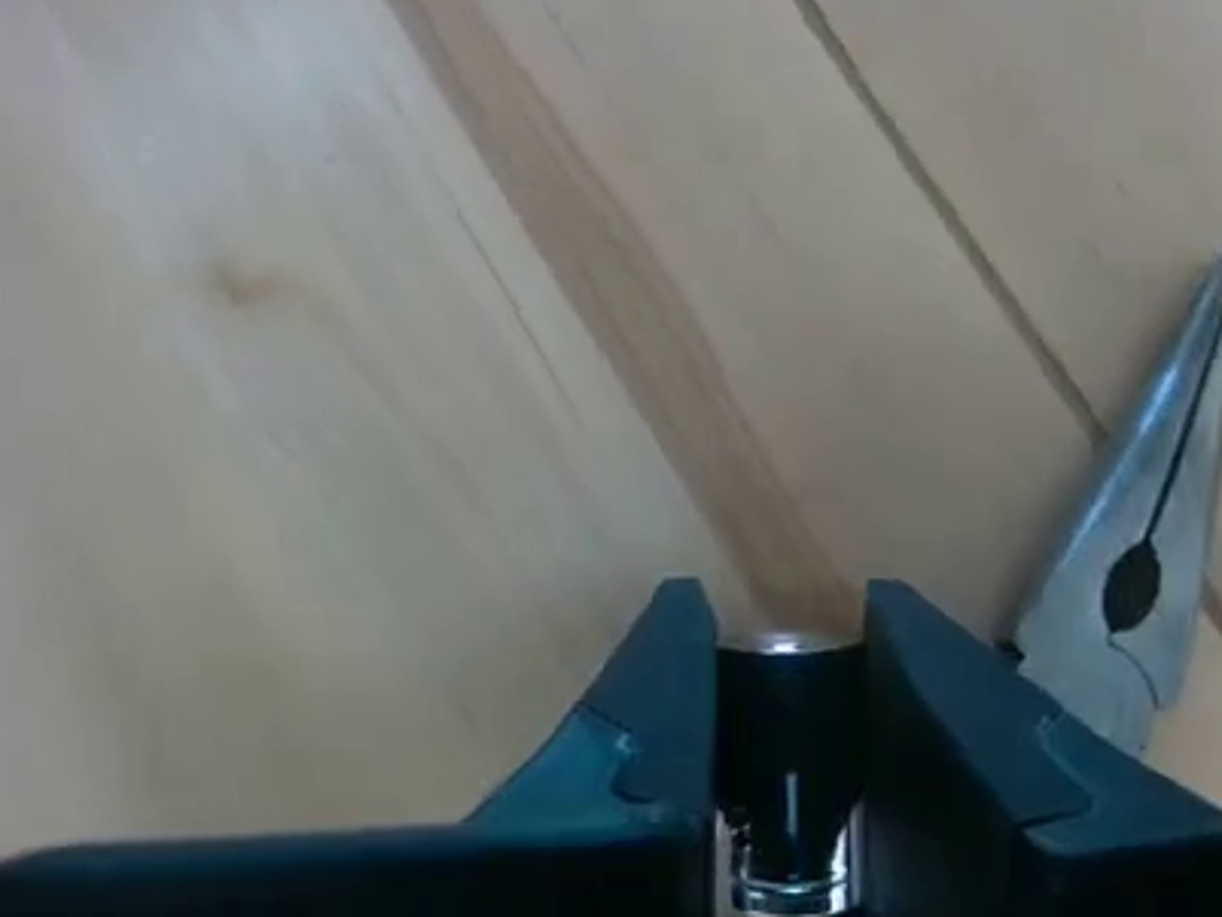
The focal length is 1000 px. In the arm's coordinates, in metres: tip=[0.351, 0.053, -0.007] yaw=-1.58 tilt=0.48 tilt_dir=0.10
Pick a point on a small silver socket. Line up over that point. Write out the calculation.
Small silver socket: at (784, 735)
Going straight down, the gripper lands at: (843, 631)
Gap right in the picture ≈ -0.006 m
Gap up in the picture ≈ -0.009 m
Picture right, in the arm's axes = (cos(yaw), sin(yaw)) = (cos(-1.58), sin(-1.58)) = (-0.009, -1.000)
Picture up, in the arm's axes = (-sin(yaw), cos(yaw)) = (1.000, -0.009)
Move = gap right × picture right + gap up × picture up = -0.006 × (-0.009, -1.000) + (-0.009) × (1.000, -0.009) = (-0.009, 0.006) m
New position = tip + move = (0.351, 0.053) + (-0.009, 0.006) = (0.342, 0.059) m
Length of the move = √((-0.009)² + 0.006²) = 0.011 m
Lined up already (within 0.02 m)? 0.011 < 0.02, so yes
